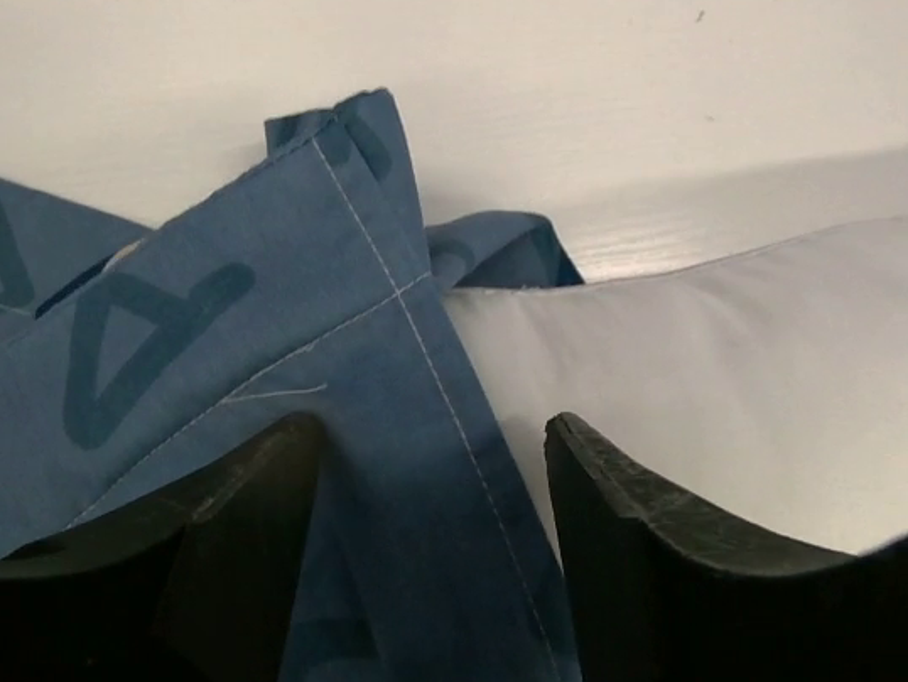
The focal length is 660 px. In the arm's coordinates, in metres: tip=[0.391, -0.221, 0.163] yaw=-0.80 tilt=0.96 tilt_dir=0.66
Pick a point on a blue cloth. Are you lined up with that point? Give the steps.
Blue cloth: pixel (286, 297)
Where the gripper would land, going straight down: (431, 420)
Error right in the picture ≈ -0.033 m
Error up in the picture ≈ 0.028 m
Picture right, in the arm's axes = (cos(yaw), sin(yaw)) = (cos(-0.80), sin(-0.80)) = (0.697, -0.717)
Picture up, in the arm's axes = (-sin(yaw), cos(yaw)) = (0.717, 0.697)
Move = error right × picture right + error up × picture up = -0.033 × (0.697, -0.717) + 0.028 × (0.717, 0.697) = (-0.003, 0.043) m
Target = tip + move = (0.391, -0.221) + (-0.003, 0.043) = (0.388, -0.178) m
Length of the move = √((-0.003)² + 0.043²) = 0.043 m
Lined up (within 0.02 m)? 0.043 ≥ 0.02, so no
